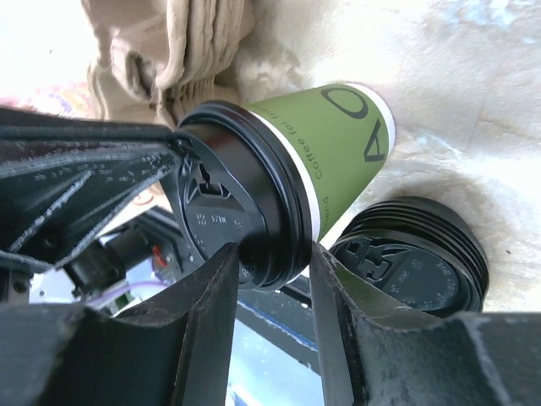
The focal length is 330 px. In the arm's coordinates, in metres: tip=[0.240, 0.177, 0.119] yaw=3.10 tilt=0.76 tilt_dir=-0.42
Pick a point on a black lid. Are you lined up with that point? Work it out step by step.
Black lid: pixel (243, 196)
Spot straight below the gripper: (274, 248)
Error right in the picture ≈ -0.007 m
Error up in the picture ≈ 0.030 m
Picture right, in the arm's axes = (cos(yaw), sin(yaw)) = (cos(3.10), sin(3.10)) = (-0.999, 0.042)
Picture up, in the arm's axes = (-sin(yaw), cos(yaw)) = (-0.042, -0.999)
Move = error right · picture right + error up · picture up = -0.007 · (-0.999, 0.042) + 0.030 · (-0.042, -0.999) = (0.006, -0.030) m
New position = tip + move = (0.240, 0.177) + (0.006, -0.030) = (0.246, 0.147) m
Distance to move = √(0.006² + (-0.030)²) = 0.031 m
Lined up (within 0.02 m)? 0.031 ≥ 0.02, so no
